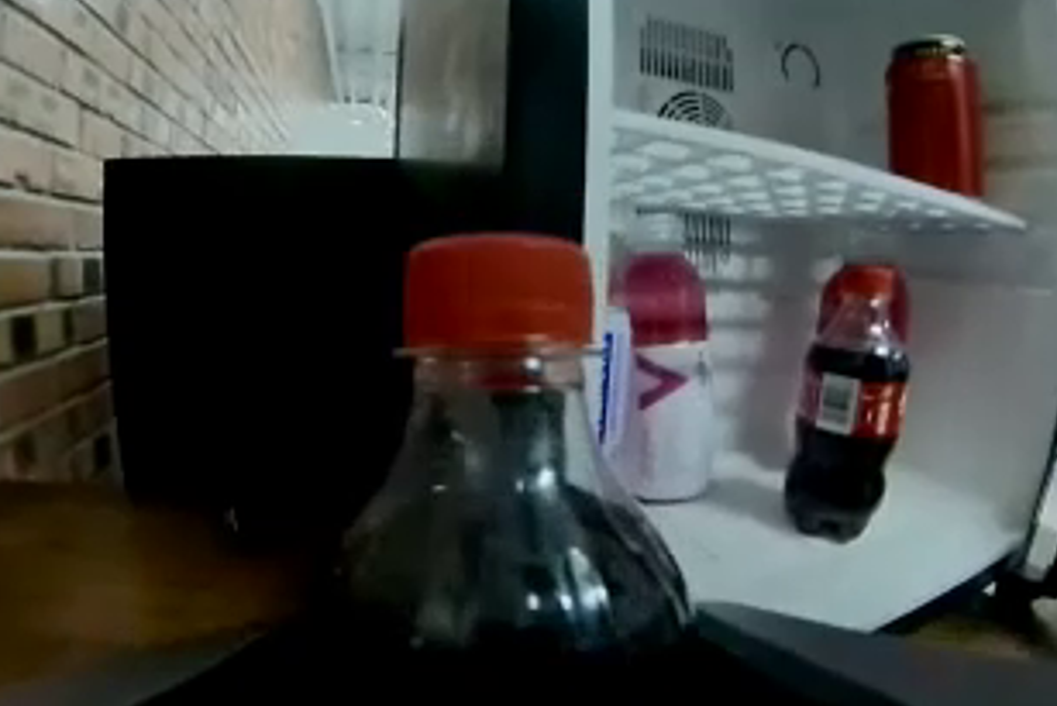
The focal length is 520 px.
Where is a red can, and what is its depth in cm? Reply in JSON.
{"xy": [934, 115], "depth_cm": 24.7}
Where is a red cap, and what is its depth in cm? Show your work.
Position in the image: (476, 291)
Opposite edges: (407, 291), (590, 291)
Span in pixels = 590 − 407 = 183 px
Actual span ≈ 3.3 cm
Distance from the camera = focal length × actual span ÷ span in pixels = 520 × 3.3 ÷ 183 = 9.4 cm
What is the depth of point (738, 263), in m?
0.383
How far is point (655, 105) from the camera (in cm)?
34.1
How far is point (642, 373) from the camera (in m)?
0.307
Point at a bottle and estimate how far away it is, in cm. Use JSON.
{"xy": [852, 408], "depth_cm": 24.4}
